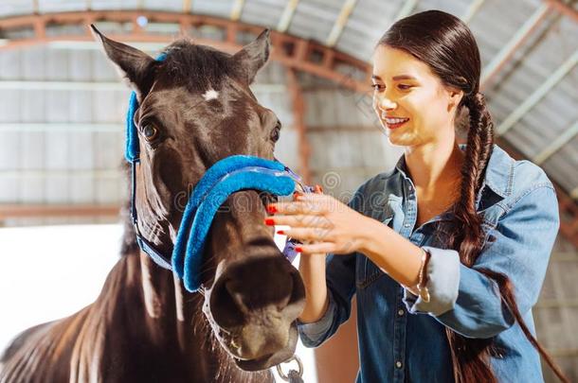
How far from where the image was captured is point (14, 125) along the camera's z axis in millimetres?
7797

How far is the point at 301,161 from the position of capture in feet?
27.7

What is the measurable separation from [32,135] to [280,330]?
7.68 meters

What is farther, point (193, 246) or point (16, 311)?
point (16, 311)

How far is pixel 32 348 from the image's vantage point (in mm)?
2047

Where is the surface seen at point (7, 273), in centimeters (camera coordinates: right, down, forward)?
(-307, 90, 649)

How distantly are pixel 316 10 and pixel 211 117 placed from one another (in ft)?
24.2

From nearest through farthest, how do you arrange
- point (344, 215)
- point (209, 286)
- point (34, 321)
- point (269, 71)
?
point (344, 215) → point (209, 286) → point (34, 321) → point (269, 71)

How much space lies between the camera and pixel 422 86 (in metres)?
1.28

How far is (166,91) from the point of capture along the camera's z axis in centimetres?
139

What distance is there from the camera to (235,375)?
60.2 inches

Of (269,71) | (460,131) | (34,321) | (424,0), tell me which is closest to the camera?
(460,131)

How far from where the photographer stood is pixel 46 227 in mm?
7238

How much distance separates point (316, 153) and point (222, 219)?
7.54 meters

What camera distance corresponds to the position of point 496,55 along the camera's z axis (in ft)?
26.1

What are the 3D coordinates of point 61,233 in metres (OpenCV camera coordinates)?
(-2.62, 0.48, 6.86)

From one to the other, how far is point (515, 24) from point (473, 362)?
284 inches

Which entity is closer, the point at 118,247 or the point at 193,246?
the point at 193,246

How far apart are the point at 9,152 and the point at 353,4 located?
489cm

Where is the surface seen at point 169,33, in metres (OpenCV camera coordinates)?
(-1.65, -2.18, 8.23)

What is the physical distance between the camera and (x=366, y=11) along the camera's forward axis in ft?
25.8

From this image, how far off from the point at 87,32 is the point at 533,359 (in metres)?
7.60

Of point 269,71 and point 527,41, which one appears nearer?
point 527,41
